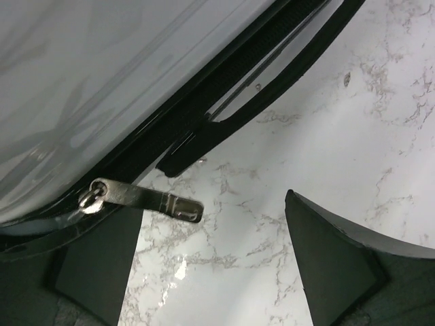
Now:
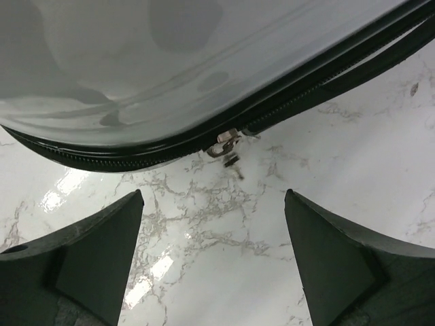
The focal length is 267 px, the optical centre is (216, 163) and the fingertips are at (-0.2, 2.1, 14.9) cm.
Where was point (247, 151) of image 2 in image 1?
[197, 175]
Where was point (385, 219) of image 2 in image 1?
[342, 210]
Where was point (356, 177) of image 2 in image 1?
[306, 177]
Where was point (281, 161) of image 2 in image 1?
[231, 177]
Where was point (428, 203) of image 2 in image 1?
[381, 186]
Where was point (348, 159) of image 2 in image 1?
[295, 161]
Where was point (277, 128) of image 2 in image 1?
[218, 149]
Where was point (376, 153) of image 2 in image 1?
[322, 150]
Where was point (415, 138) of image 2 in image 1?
[357, 126]
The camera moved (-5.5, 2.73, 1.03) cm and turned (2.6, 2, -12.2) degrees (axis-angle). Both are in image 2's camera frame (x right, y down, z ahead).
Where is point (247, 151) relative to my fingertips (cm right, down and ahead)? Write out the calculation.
Match in image 1: (197, 175)
Lens distortion: small
Without the rotation = (197, 175) rotated by (-2.6, -2, 12.2) degrees = (184, 182)
Parallax in x = 184 - 247 = -63 px
Pixels from centre = 184 - 216 = -32 px
Depth = (focal length · move right - pixels from centre · move ahead) / parallax = (267 · (-5.5) - (-32) · 1.03) / (-63) = (-1468.5 - (-32.96)) / (-63) = -1435.54 / (-63) = 22.8 cm
Right of the camera = (x - centre x) · depth / focal length = (247 - 216) · 22.8 / 267 = 2.6 cm
Down from the camera = (y - centre y) · depth / focal length = (151 - 163) · 22.8 / 267 = -1.0 cm
From the fingertips = (right, down, depth) - fingertips = (2.6, -1.0, 22.8) - (-0.2, 2.1, 14.9) = (2.8, -3.1, 7.9) cm
Would the fingertips close on that exact spot? no
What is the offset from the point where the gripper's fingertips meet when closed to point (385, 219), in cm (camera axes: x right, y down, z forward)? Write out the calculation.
Match in image 1: (342, 210)
Lens distortion: small
Without the rotation = (342, 210) rotated by (-2.6, -2, 12.2) degrees = (318, 246)
Parallax in x = 318 - 385 = -67 px
Pixels from centre = 318 - 216 = 102 px
Depth = (focal length · move right - pixels from centre · move ahead) / parallax = (267 · (-5.5) - 102 · 1.03) / (-67) = (-1468.5 - 105.06) / (-67) = -1573.56 / (-67) = 23.5 cm
Right of the camera ≈ 15.0 cm
Down from the camera ≈ 5.0 cm
From the fingertips = (right, down, depth) - fingertips = (15.0, 5.0, 23.5) - (-0.2, 2.1, 14.9) = (15.2, 2.9, 8.6) cm
Would the fingertips close on that exact spot? no
